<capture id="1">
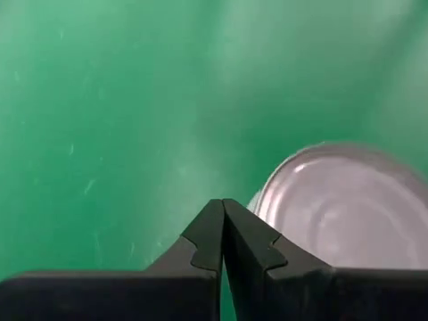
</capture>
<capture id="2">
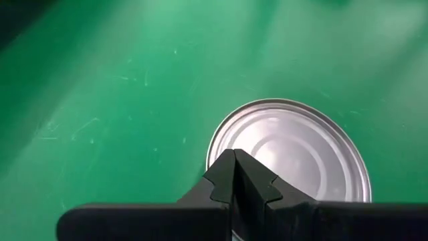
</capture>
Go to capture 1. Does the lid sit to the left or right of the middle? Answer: right
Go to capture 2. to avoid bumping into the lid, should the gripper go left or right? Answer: left
